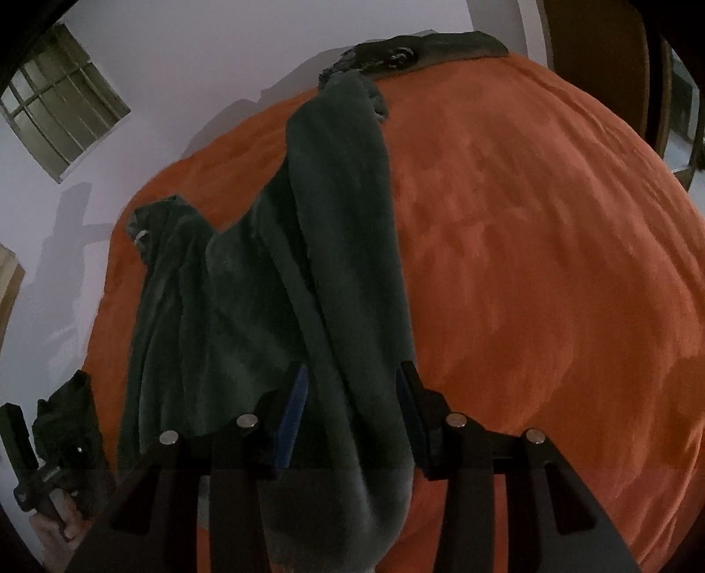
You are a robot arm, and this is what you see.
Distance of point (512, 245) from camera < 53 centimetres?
Yes.

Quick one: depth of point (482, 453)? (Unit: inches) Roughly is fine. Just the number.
3

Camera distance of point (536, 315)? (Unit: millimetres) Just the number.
186

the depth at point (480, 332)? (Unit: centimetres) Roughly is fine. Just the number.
20

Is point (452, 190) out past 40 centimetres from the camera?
No.

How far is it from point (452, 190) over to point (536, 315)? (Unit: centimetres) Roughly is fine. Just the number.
17

